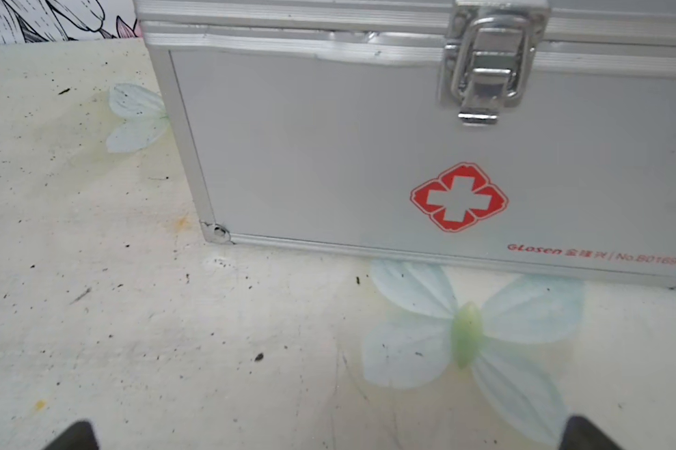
The lateral shift required before the jaws line up with the latched silver case at pixel (499, 146) is 6 centimetres right.
As far as I can tell, the latched silver case at pixel (499, 146) is 17 centimetres from the camera.
Aiming the end effector at the latched silver case at pixel (499, 146) requires, in the camera image, a move up.
